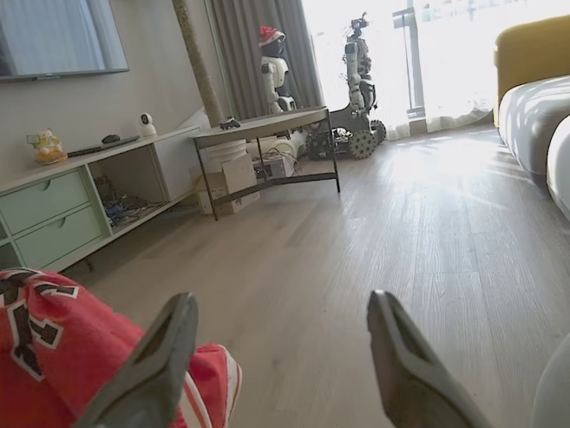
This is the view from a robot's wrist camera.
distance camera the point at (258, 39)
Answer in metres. 3.66 metres
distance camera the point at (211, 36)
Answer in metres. 3.64 metres
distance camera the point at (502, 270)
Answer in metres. 1.21 metres
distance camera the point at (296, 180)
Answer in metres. 2.52 metres
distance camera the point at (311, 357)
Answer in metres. 1.02 metres
